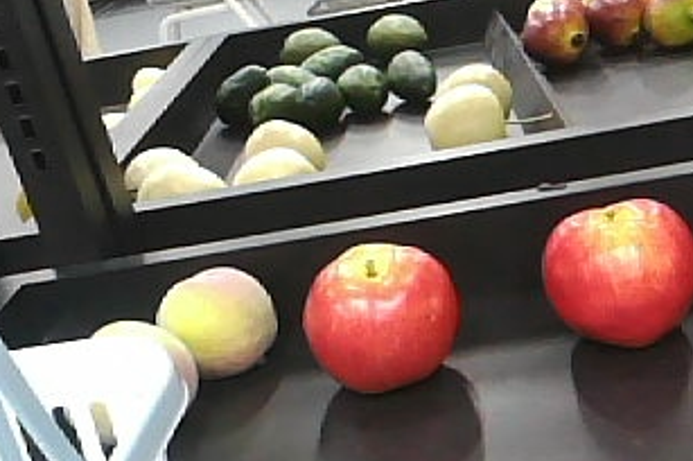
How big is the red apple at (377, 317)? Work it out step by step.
True size: about 9.8 cm
Edge pixels: (303, 317), (459, 317)
Size in pixels = 459 - 303 = 156 px
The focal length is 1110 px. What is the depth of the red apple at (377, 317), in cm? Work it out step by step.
Distance = focal length * true size / size in pixels = 1110 * 9.8 / 156 = 69.7 cm
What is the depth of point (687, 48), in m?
1.336
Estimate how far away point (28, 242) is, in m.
0.923
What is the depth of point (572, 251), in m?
0.688
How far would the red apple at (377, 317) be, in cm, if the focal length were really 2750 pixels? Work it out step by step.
Distance = focal length * true size / size in pixels = 2750 * 9.8 / 156 = 172.8 cm
